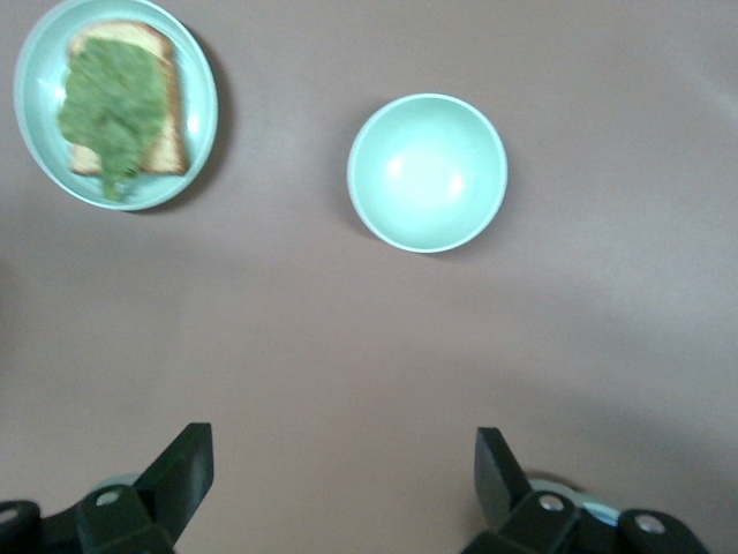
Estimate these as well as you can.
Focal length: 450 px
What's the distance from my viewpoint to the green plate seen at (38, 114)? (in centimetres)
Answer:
approx. 44.3 cm
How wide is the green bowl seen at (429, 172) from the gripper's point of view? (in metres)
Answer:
approx. 0.137 m
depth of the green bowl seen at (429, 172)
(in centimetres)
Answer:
approx. 43.1 cm
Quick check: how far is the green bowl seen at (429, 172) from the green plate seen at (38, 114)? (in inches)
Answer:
approx. 15.5 in
